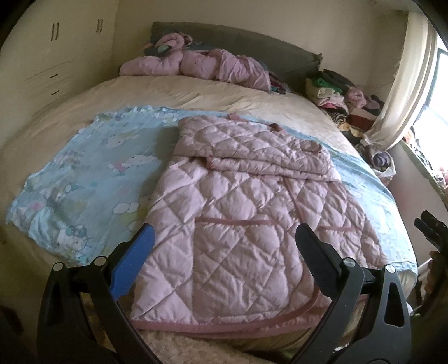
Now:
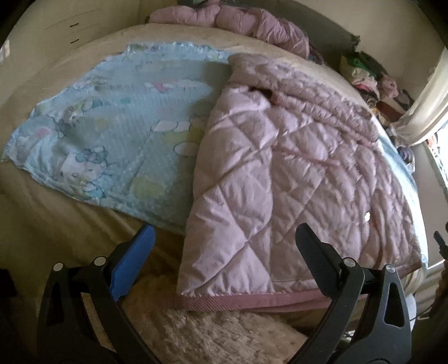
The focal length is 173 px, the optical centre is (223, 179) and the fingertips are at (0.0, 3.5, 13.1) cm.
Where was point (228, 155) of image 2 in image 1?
[158, 233]
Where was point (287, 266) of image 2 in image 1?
[204, 307]
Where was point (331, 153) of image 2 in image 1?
[260, 208]
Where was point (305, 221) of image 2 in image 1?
[219, 275]
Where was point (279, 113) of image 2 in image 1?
[210, 181]
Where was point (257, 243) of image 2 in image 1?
[181, 291]
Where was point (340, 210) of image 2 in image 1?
[256, 262]
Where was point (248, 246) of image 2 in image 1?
[174, 293]
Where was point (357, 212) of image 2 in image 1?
[283, 259]
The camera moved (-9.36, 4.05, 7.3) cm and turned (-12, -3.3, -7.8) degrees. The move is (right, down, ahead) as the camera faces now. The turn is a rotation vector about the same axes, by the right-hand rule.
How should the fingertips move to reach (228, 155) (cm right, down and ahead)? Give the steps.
Match in image 1: (158, 233)
Lens distortion: too large to triangulate
Depth by eye ≈ 18.3 cm
Right of the camera = (x - centre x) × depth / focal length = (228 - 223) × 18.3 / 173 = 0.5 cm
Down from the camera = (y - centre y) × depth / focal length = (155 - 179) × 18.3 / 173 = -2.5 cm
Offset = (right, down, depth) - fingertips = (0.5, -2.5, 18.3) - (0.0, 3.5, 13.1) = (0.5, -6.0, 5.2) cm
Is that point where the fingertips would close? no
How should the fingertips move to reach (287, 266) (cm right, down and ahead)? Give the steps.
Match in image 1: (204, 307)
Lens distortion: too large to triangulate
Depth by eye ≈ 14.6 cm
Right of the camera ≈ 6.3 cm
Down from the camera ≈ 8.6 cm
Offset = (right, down, depth) - fingertips = (6.3, 8.6, 14.6) - (0.0, 3.5, 13.1) = (6.3, 5.1, 1.5) cm
Is that point where the fingertips would close? no
